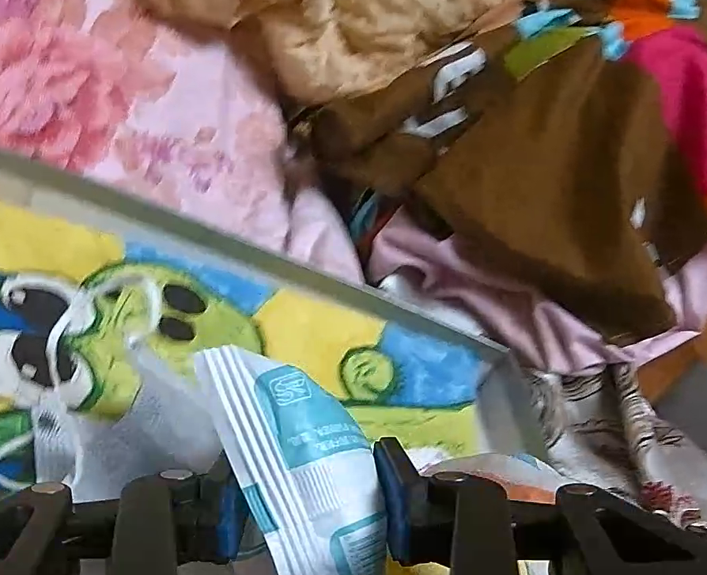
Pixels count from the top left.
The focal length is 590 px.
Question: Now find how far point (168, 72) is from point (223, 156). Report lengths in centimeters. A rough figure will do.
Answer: ~8 cm

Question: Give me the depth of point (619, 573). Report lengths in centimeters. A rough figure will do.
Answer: ~6 cm

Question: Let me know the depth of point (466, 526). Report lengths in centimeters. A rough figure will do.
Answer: ~9 cm

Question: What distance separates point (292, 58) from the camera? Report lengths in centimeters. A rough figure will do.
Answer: ~46 cm

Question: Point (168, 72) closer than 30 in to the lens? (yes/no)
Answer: yes

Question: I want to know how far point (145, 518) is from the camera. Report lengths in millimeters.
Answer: ~83 mm

